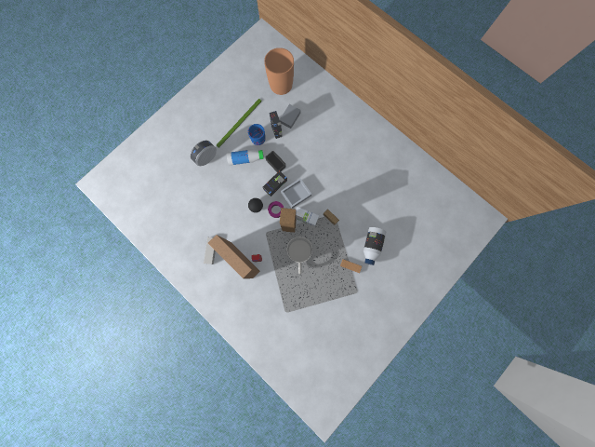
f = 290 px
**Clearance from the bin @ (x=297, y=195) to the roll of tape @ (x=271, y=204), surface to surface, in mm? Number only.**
20

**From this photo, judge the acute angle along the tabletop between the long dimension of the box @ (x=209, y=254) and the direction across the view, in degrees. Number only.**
85

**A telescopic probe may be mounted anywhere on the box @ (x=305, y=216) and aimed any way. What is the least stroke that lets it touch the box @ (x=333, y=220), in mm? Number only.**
16

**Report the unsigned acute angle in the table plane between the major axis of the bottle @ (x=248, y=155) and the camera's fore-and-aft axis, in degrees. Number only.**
83

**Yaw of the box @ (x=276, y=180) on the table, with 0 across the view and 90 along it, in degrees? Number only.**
46

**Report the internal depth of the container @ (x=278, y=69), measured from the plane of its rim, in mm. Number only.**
113

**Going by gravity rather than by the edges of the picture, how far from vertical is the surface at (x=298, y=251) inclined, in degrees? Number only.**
90

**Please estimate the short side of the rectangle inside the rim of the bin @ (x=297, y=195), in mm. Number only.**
55

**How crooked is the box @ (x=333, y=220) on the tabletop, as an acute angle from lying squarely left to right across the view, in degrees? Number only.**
44

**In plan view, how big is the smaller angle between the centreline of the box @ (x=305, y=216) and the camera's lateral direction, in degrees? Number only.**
23

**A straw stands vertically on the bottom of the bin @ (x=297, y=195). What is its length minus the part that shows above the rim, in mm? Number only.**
17

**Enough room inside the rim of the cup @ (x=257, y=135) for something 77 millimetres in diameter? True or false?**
False

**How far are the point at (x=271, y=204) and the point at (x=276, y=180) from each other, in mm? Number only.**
81

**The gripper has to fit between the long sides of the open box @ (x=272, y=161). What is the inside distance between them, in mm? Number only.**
31

